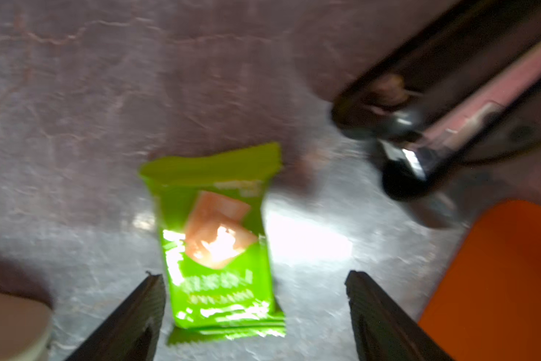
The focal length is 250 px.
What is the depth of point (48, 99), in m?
0.091
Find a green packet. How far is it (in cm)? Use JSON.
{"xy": [206, 192], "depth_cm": 9.1}
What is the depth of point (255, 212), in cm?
9.3
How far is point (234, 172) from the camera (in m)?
0.092
